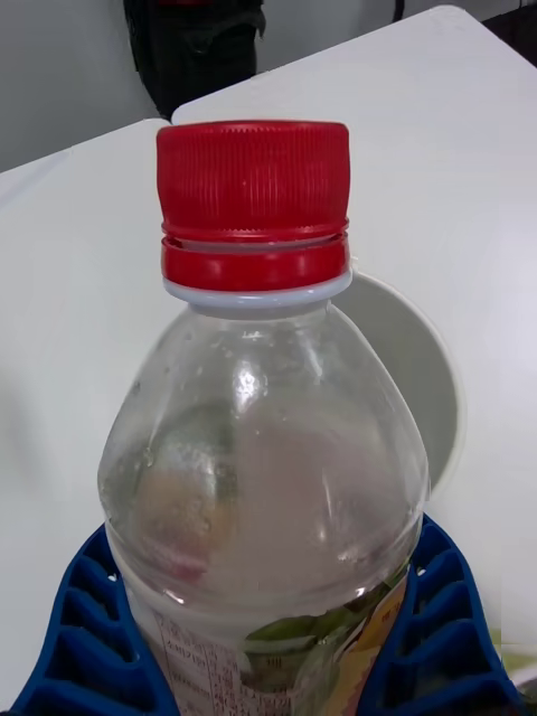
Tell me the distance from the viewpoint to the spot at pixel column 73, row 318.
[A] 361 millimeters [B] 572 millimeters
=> B
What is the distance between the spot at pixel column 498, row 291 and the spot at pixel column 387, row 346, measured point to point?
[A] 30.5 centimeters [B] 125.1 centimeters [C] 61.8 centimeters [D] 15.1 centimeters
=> A
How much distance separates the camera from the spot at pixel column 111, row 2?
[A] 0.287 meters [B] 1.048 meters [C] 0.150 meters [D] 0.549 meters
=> B
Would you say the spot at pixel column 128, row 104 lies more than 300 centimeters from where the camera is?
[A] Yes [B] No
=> B
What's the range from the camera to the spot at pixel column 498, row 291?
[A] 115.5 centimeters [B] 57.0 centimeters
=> B
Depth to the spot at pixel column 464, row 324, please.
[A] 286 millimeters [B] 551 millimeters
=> B
